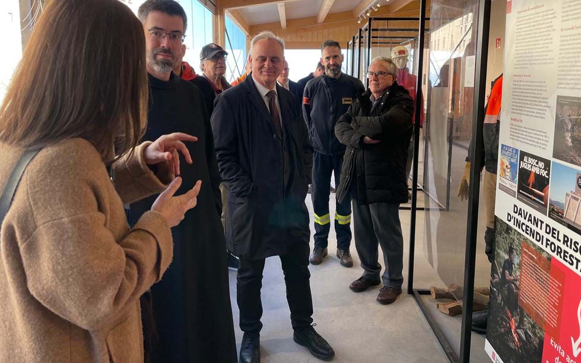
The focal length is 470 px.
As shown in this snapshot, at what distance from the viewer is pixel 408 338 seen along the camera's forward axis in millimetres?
2605

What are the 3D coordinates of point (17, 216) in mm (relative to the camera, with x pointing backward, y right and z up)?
(-788, -461, -59)

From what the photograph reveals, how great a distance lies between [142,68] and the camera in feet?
3.15

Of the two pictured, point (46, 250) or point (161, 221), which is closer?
point (46, 250)

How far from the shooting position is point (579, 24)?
49.1 inches

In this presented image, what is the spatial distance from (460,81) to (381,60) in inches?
25.2

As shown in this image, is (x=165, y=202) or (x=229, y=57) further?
(x=229, y=57)

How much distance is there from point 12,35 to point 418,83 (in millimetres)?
2167

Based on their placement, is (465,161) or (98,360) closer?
(98,360)

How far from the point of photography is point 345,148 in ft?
12.1

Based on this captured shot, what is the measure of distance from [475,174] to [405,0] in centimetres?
775

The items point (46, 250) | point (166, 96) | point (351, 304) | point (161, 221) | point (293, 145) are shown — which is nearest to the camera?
point (46, 250)

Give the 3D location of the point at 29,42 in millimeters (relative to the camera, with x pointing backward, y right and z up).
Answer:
(-878, -492, 262)

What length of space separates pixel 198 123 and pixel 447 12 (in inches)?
60.9

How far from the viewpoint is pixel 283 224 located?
7.52 ft

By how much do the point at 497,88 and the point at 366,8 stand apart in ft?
20.5

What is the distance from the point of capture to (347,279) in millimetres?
3406

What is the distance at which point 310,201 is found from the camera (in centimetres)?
582

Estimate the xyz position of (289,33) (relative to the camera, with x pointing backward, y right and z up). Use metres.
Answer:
(-12.17, -0.03, 3.86)

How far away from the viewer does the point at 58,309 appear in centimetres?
82

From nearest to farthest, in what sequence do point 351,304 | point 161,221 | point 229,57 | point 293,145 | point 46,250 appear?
1. point 46,250
2. point 161,221
3. point 293,145
4. point 351,304
5. point 229,57

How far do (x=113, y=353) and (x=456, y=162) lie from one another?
84.2 inches

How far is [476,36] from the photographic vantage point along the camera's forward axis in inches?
80.1
